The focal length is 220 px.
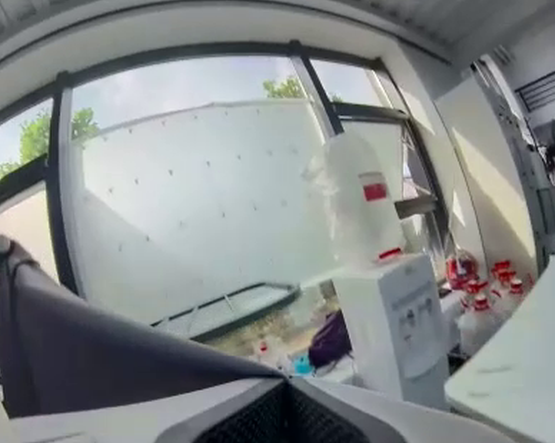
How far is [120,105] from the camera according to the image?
1.19m

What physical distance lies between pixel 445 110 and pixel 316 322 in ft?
6.41

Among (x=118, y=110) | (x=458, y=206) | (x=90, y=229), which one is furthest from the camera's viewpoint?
(x=458, y=206)

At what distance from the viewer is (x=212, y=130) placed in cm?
129.2

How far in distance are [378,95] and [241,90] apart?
52.22 inches

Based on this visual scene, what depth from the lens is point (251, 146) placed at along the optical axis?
133.6 centimetres

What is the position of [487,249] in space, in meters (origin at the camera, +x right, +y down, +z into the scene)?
(1.641, 0.127, 1.282)

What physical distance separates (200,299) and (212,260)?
0.21 metres

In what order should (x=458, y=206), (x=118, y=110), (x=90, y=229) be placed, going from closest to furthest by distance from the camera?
1. (x=90, y=229)
2. (x=118, y=110)
3. (x=458, y=206)

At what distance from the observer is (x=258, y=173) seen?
51.37 inches

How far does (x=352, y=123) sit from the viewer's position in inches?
64.10

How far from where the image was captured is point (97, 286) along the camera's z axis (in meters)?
0.91

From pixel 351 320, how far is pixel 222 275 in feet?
2.25

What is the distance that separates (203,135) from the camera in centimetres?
127.0

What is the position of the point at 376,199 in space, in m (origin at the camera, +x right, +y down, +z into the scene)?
(0.350, -0.089, 0.738)

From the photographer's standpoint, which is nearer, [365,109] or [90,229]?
[90,229]

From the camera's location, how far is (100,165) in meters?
1.06

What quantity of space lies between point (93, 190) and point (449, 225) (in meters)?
2.57

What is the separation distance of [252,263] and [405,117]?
189.1 cm

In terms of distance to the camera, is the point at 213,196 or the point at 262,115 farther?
the point at 262,115

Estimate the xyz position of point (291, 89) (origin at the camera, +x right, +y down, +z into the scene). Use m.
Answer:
(0.091, -1.003, 1.581)

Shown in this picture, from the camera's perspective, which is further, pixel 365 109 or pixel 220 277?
pixel 365 109

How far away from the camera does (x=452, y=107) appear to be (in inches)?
55.67
